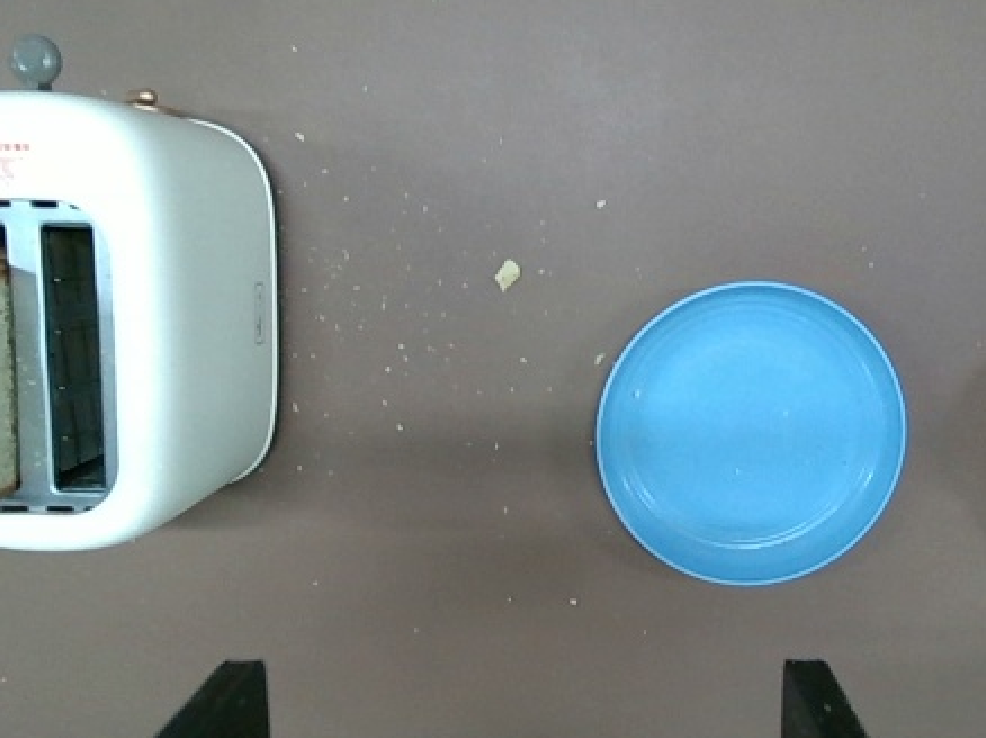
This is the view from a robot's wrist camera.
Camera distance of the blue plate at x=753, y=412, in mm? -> 571 millimetres.
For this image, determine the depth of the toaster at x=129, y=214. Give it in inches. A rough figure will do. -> Somewhere near 16 inches.
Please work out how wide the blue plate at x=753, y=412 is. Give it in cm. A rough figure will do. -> Best guess: 20 centimetres.
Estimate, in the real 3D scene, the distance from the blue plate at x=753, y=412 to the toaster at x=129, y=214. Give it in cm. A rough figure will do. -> Around 38 centimetres.
